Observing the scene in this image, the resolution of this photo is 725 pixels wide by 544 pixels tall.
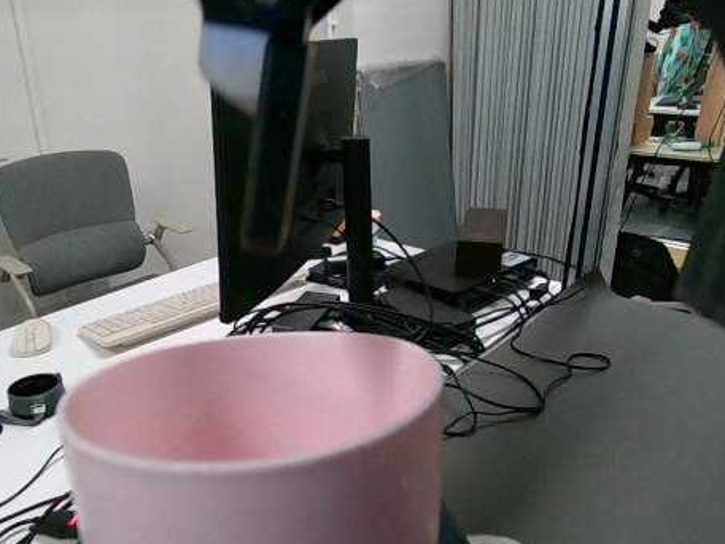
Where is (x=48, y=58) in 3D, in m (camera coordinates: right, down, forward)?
(-1.061, -0.723, 2.031)

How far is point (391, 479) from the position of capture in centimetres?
9.0

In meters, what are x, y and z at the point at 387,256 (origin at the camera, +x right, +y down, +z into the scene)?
(0.048, -0.030, 1.254)

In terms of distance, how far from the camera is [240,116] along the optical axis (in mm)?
698

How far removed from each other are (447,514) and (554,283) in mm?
1115

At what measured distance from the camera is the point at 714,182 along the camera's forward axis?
0.154 meters

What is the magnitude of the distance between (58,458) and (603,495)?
2.102 ft

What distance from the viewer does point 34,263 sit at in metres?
1.864

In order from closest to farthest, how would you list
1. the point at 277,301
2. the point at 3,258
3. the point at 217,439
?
the point at 217,439 < the point at 277,301 < the point at 3,258

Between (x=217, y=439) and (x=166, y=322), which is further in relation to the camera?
(x=166, y=322)

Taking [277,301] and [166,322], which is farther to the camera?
[277,301]

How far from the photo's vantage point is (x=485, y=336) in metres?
1.020

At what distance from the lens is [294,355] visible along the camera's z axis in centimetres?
13.7

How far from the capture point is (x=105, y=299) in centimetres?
119.1

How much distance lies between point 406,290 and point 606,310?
360 mm

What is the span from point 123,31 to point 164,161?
0.502m

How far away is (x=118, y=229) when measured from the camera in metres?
2.091

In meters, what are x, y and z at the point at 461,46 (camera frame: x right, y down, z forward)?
(0.379, -0.864, 2.423)

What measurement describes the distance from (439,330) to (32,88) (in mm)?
1760

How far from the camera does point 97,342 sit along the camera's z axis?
3.260 ft

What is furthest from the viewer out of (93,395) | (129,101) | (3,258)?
(129,101)

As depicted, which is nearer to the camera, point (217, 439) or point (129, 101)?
point (217, 439)

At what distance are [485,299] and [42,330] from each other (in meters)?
0.781
